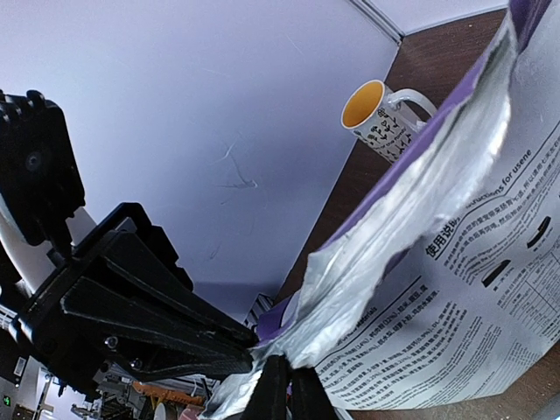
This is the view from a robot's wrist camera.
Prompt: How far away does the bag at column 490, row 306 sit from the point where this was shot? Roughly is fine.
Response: Somewhere near 131 millimeters.

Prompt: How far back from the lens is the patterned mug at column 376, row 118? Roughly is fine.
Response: Approximately 373 millimeters.

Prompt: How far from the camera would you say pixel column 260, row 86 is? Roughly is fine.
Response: I'd estimate 554 millimeters.

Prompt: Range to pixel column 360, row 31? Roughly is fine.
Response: It's 606 millimeters away.

